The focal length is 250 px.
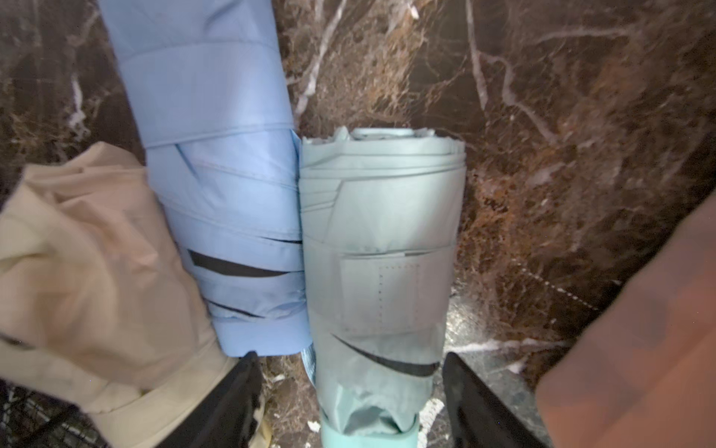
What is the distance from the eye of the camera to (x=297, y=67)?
0.390ft

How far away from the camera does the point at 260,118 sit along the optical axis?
9.3 cm

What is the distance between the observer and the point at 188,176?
95 millimetres

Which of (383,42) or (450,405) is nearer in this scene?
(450,405)

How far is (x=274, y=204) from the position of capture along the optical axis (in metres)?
0.102

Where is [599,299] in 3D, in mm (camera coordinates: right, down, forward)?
(126, 36, 127)

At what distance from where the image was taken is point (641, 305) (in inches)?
4.20

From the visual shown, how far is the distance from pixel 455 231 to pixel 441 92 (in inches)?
2.37

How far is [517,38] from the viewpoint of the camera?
105 mm

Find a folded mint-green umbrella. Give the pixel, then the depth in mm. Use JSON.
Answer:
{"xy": [379, 271], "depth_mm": 93}

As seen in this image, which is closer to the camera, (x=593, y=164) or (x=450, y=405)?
(x=450, y=405)

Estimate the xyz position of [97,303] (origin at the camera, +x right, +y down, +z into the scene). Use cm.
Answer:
(-8.2, 2.4, 8.1)

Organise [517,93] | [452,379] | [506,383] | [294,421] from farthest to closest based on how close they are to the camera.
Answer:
1. [294,421]
2. [506,383]
3. [517,93]
4. [452,379]

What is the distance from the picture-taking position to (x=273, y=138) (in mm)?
97

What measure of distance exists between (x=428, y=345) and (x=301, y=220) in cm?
7.4

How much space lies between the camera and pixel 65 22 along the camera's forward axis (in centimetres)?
12.8

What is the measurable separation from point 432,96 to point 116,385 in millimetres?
175

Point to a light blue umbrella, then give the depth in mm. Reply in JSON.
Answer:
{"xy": [225, 193], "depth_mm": 97}

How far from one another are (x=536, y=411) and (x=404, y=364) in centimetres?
10.7
